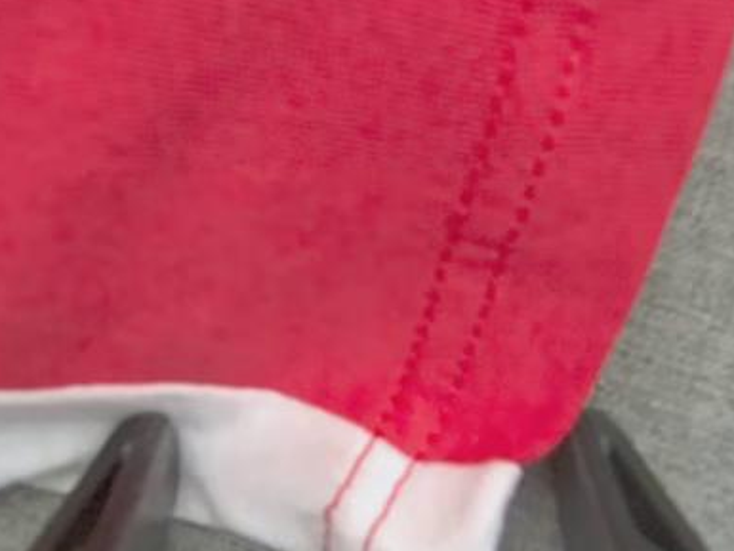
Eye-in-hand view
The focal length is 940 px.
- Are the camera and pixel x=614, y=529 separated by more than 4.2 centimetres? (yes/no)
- Yes
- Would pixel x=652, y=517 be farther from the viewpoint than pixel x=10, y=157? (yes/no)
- No
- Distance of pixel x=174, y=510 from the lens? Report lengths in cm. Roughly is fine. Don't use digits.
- Ten centimetres
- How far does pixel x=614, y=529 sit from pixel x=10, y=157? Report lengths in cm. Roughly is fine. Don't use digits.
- Eight centimetres
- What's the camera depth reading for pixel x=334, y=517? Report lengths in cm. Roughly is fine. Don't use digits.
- Ten centimetres
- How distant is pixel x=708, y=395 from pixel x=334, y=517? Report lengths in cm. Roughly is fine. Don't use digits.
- Four centimetres
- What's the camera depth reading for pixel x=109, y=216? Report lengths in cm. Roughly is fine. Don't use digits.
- Eleven centimetres
